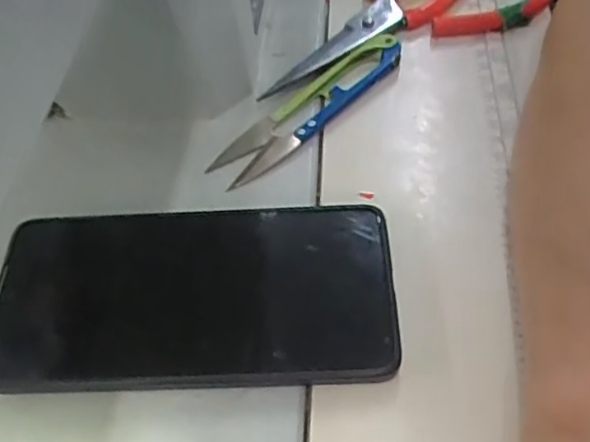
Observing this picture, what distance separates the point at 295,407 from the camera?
0.23m

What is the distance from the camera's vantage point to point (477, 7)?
1.270 feet

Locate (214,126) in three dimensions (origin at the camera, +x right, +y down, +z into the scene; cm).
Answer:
(-4.1, -4.8, 31.7)

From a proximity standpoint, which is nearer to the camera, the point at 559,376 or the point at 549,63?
the point at 559,376

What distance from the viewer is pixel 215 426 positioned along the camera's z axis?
0.23 meters

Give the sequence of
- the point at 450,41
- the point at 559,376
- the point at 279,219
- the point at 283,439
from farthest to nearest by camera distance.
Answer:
the point at 450,41 → the point at 279,219 → the point at 283,439 → the point at 559,376

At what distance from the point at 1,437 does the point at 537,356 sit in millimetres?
197

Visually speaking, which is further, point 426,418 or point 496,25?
point 496,25

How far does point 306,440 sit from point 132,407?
67 mm

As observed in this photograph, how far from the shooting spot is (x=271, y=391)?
0.24 meters

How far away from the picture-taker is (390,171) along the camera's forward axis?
0.30 meters

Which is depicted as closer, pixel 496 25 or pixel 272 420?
pixel 272 420

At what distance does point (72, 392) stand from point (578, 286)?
0.19 metres

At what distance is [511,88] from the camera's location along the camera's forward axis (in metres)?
0.33

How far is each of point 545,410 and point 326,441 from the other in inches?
3.05

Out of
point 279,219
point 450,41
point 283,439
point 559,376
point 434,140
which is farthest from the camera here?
point 450,41

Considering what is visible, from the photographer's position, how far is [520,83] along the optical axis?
1.083 ft

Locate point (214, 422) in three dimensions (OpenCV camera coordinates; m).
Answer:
(-0.030, 0.075, 0.234)

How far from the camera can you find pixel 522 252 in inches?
9.89

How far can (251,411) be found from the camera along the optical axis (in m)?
0.23

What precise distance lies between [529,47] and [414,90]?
8.1cm

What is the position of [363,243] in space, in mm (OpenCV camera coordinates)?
(29, 10, 267)

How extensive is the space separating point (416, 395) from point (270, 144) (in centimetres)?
13.8
